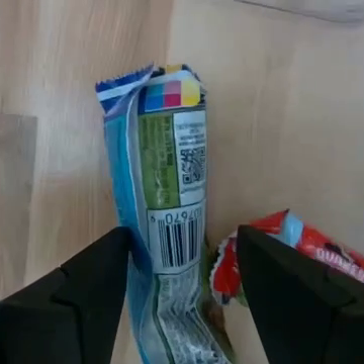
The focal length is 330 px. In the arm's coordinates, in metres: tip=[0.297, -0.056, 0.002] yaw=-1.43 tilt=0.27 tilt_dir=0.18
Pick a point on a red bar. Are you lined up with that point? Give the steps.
Red bar: at (343, 260)
Where the gripper would land: (185, 242)
Gap right in the picture ≈ 0.051 m
Gap up in the picture ≈ -0.005 m
Picture right, in the arm's axes = (cos(yaw), sin(yaw)) = (cos(-1.43), sin(-1.43)) = (0.140, -0.990)
Picture up, in the arm's axes = (-sin(yaw), cos(yaw)) = (0.990, 0.140)
Move = gap right × picture right + gap up × picture up = 0.051 × (0.140, -0.990) + (-0.005) × (0.990, 0.140) = (0.002, -0.051) m
Target = tip + move = (0.297, -0.056) + (0.002, -0.051) = (0.299, -0.107) m
Distance to move = √(0.002² + (-0.051)²) = 0.051 m
Lined up (within 0.02 m)? 0.051 ≥ 0.02, so no
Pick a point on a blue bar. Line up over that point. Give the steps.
Blue bar: at (168, 202)
Where the gripper would land: (185, 242)
Gap right in the picture ≈ -0.007 m
Gap up in the picture ≈ 0.014 m
Picture right, in the arm's axes = (cos(yaw), sin(yaw)) = (cos(-1.43), sin(-1.43)) = (0.140, -0.990)
Picture up, in the arm's axes = (-sin(yaw), cos(yaw)) = (0.990, 0.140)
Move = gap right × picture right + gap up × picture up = -0.007 × (0.140, -0.990) + 0.014 × (0.990, 0.140) = (0.013, 0.009) m
Target = tip + move = (0.297, -0.056) + (0.013, 0.009) = (0.310, -0.047) m
Distance to move = √(0.013² + 0.009²) = 0.016 m
Already lined up (within 0.02 m)? 0.016 < 0.02, so yes
